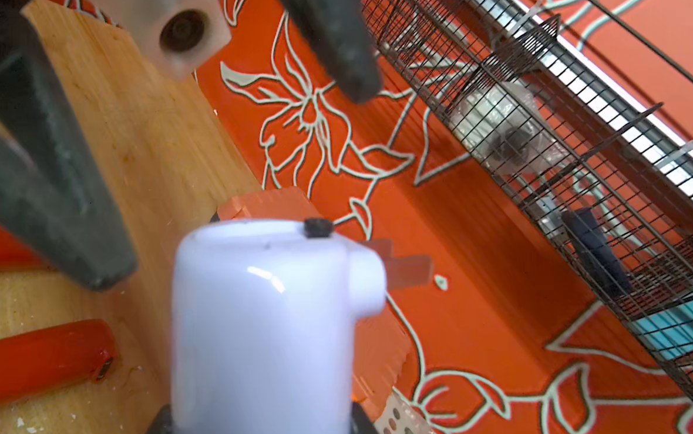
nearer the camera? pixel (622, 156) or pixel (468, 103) pixel (468, 103)
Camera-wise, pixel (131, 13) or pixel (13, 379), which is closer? pixel (131, 13)
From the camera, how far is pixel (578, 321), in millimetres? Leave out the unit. 540
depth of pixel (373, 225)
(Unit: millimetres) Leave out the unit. 625
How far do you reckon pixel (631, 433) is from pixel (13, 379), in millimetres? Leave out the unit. 607
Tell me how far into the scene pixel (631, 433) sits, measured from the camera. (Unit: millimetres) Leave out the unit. 523
